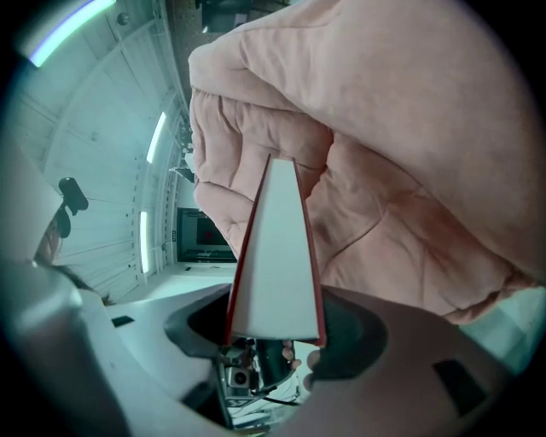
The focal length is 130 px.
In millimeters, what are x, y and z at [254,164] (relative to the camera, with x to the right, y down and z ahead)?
(-64, -185, 402)

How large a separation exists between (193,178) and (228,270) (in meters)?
2.833

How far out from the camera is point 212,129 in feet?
1.105

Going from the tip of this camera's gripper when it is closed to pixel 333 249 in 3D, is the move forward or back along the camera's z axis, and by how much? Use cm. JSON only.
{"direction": "forward", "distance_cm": 17.8}

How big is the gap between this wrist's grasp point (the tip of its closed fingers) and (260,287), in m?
0.019

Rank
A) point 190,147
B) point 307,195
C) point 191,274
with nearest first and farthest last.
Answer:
point 307,195 < point 190,147 < point 191,274

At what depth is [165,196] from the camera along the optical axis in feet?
9.640

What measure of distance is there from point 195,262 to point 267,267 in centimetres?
453.5

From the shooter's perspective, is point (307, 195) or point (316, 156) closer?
point (316, 156)

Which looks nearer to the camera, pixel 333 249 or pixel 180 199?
pixel 333 249

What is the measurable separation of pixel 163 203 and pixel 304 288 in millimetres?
3996

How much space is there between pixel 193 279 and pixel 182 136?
3.012 metres

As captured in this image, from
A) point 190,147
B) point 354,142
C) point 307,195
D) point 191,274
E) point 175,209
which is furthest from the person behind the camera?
point 175,209

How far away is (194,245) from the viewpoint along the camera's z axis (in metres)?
3.672

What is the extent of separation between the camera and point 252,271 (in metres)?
0.095

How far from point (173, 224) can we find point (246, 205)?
389.7cm

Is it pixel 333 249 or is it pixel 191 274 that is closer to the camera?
pixel 333 249

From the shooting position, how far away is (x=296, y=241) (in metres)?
0.109

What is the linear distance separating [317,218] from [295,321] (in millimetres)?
275

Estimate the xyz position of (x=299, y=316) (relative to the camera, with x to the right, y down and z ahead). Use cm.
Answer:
(1.7, 6.6, 7.5)

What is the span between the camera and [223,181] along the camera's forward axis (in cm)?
48.8

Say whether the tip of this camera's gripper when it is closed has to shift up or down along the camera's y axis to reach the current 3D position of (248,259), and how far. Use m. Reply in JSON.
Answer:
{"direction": "up", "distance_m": 0.022}

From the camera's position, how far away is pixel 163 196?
270.1cm

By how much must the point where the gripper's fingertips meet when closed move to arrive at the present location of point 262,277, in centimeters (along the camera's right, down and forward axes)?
(-0.2, -0.9, -1.3)

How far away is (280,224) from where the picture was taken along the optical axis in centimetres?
11.8

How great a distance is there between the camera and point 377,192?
6.93 inches

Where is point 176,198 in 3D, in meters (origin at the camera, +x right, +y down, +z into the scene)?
(-3.010, -0.672, 3.368)
